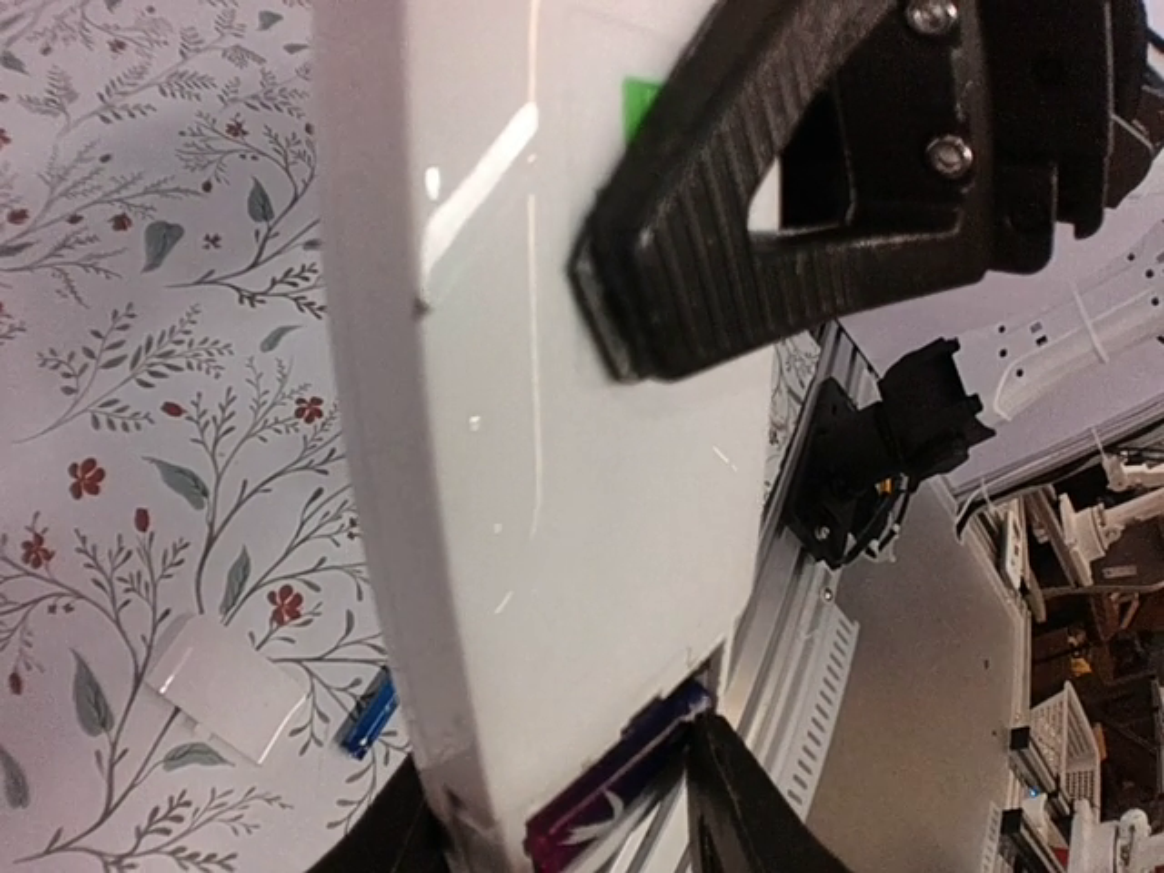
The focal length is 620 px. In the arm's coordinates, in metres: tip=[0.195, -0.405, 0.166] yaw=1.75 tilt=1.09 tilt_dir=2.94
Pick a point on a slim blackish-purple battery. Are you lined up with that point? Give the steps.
Slim blackish-purple battery: at (615, 797)
Spot straight below the gripper: (578, 748)
Offset right in the image ≈ -0.006 m, ignoring height (the point only appears right of the landing spot because of the viewpoint)
Offset up in the image ≈ -0.008 m
Image right, in the arm's axes = (cos(yaw), sin(yaw)) = (cos(1.75), sin(1.75)) = (-0.178, 0.984)
Image up, in the arm's axes = (-sin(yaw), cos(yaw)) = (-0.984, -0.178)
Move = offset right × image right + offset up × image up = -0.006 × (-0.178, 0.984) + (-0.008) × (-0.984, -0.178) = (0.009, -0.004) m
New position = tip + move = (0.195, -0.405) + (0.009, -0.004) = (0.204, -0.409) m
Distance to move = √(0.009² + (-0.004)²) = 0.010 m
Lined up (within 0.02 m)? 0.010 < 0.02, so yes
